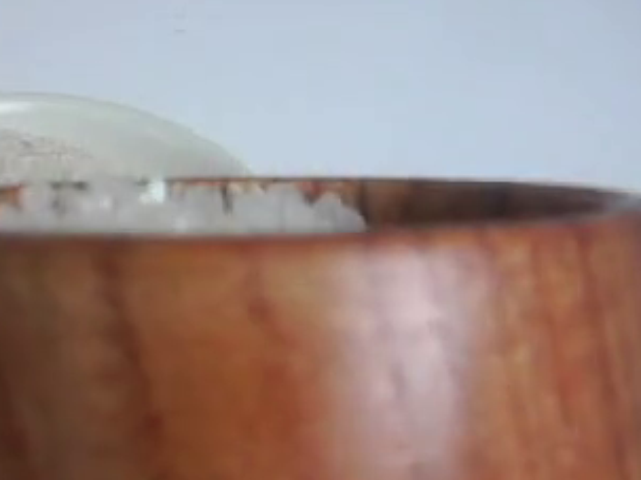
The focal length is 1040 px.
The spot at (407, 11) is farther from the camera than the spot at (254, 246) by 43 cm.
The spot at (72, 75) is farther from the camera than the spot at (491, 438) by 32 cm.
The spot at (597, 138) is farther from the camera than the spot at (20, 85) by 6 cm.
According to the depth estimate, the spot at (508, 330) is 7 cm from the camera.
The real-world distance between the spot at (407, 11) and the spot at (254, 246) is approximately 44 cm.
